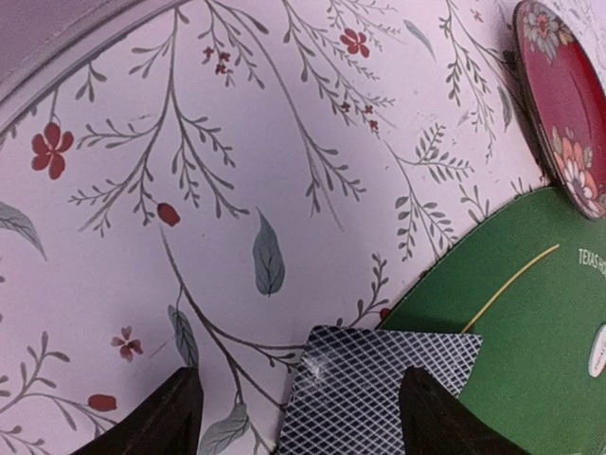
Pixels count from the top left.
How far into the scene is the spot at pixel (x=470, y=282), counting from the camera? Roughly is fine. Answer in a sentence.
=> Along the camera's viewing axis, the spot at pixel (x=470, y=282) is 13 centimeters out.
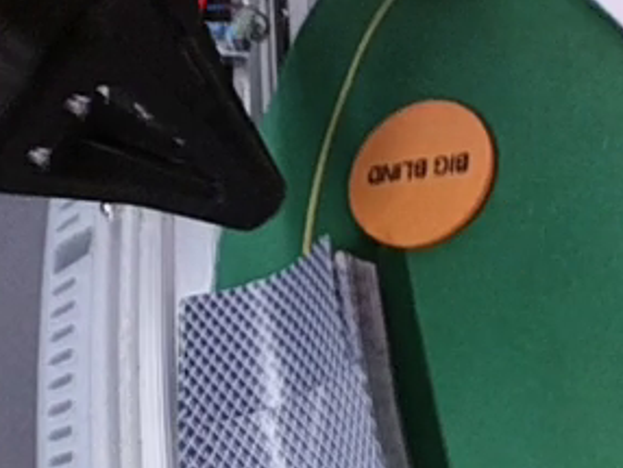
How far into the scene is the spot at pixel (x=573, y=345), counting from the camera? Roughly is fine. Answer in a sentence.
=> Along the camera's viewing axis, the spot at pixel (x=573, y=345) is 18 centimeters out.
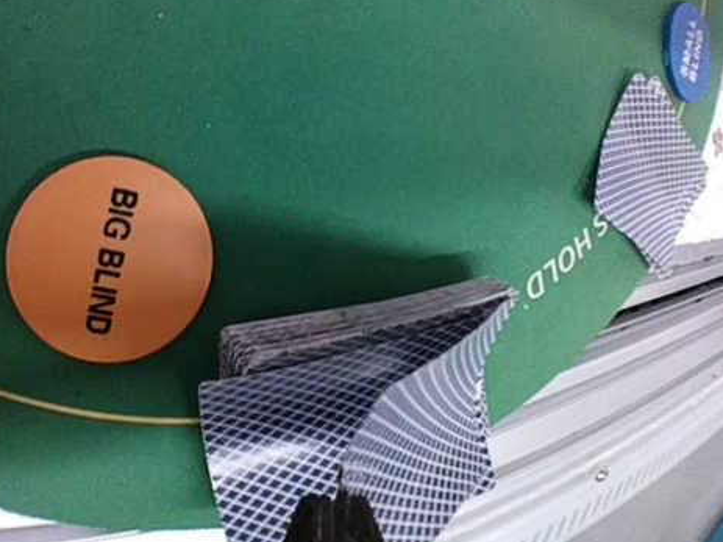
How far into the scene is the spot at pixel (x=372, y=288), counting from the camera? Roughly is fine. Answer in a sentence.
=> Along the camera's viewing axis, the spot at pixel (x=372, y=288) is 15 centimeters out.
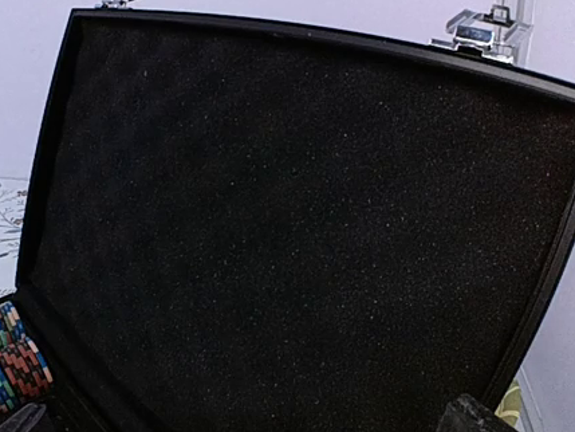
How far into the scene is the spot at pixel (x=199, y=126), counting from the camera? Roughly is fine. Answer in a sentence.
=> Along the camera's viewing axis, the spot at pixel (x=199, y=126) is 19 centimeters out.
